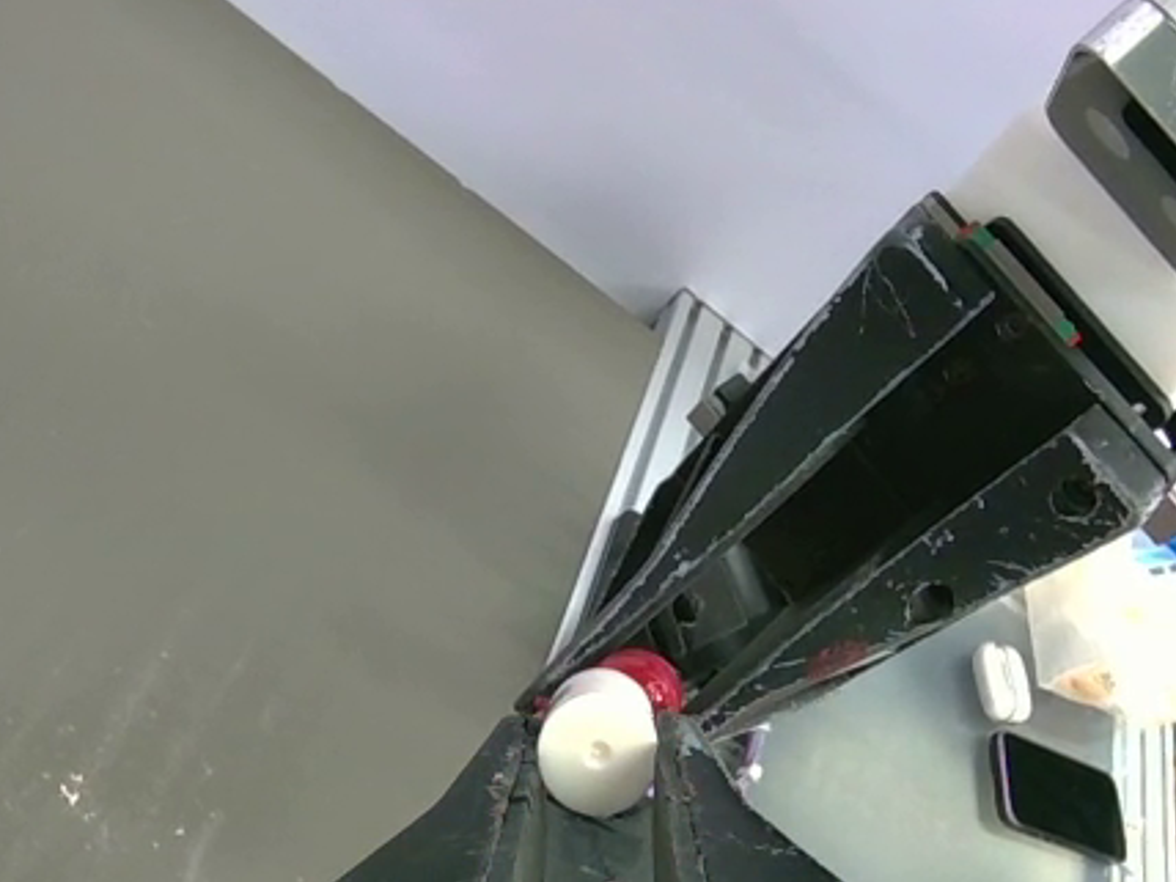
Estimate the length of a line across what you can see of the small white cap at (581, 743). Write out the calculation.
True span ≈ 1.4 cm
Endpoints: (539, 743), (655, 743)
Apparent span = 655 - 539 = 116 px
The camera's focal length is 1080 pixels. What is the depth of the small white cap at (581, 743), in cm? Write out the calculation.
Distance from the camera = focal length × true span / apparent span = 1080 × 1.4 / 116 = 13.0 cm
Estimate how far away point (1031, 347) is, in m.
0.19
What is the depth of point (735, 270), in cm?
77.3
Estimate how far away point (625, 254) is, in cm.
77.6
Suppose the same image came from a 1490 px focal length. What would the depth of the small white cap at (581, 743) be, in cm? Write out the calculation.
Distance from the camera = focal length × true span / apparent span = 1490 × 1.4 / 116 = 18.0 cm
